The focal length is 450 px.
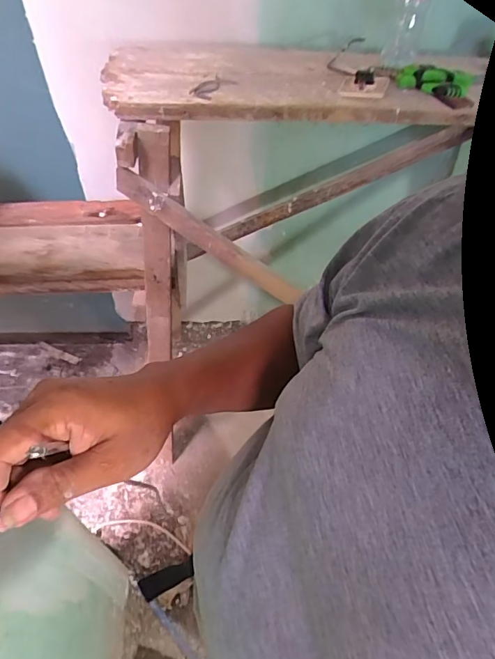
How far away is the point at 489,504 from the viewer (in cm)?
19.6

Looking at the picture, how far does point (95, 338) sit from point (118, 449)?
1.770m

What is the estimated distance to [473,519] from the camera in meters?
0.200

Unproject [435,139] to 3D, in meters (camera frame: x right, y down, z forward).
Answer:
(0.466, -0.471, 1.110)

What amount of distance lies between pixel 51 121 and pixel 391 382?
1363mm

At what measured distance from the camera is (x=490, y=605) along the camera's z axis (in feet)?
0.613

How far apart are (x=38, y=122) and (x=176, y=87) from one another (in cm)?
67.8

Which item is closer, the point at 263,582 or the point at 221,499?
the point at 263,582

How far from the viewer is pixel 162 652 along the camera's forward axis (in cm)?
118.3

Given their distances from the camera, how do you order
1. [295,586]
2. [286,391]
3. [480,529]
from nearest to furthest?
[480,529]
[295,586]
[286,391]

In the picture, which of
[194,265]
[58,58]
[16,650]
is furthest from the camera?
[194,265]

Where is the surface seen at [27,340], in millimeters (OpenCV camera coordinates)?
(-962, 47, 1957)

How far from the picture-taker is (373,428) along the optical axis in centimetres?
25.5

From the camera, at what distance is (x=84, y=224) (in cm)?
112.0

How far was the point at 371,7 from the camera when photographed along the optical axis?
1043 mm

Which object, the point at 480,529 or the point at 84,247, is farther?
the point at 84,247

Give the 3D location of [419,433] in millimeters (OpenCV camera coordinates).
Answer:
(89, 54, 232)

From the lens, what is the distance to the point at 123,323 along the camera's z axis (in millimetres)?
1894

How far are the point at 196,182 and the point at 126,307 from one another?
0.627m

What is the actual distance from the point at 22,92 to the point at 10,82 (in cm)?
3.4

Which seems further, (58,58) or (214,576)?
(58,58)

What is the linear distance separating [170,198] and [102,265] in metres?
0.285

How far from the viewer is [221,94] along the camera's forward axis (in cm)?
78.2
